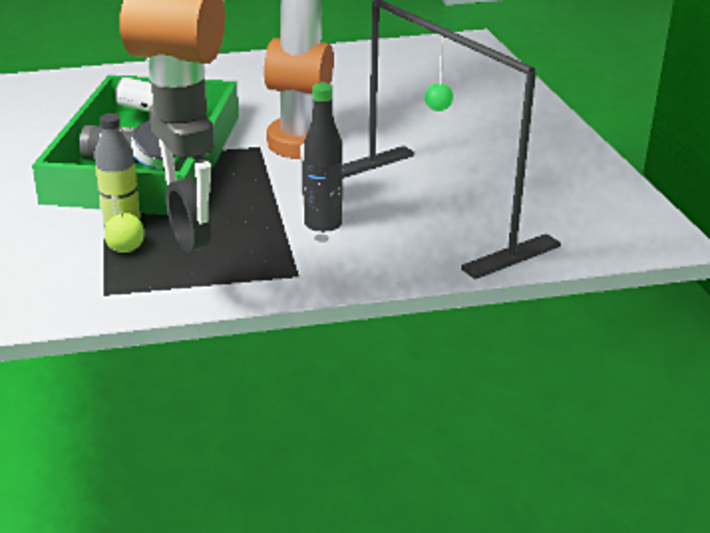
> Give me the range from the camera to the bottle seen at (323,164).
4.8 ft
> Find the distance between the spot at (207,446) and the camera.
7.1 ft
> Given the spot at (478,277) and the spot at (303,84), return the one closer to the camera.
the spot at (478,277)
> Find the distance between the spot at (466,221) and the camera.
5.2 ft
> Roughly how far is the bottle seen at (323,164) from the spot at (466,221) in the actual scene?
0.8 ft
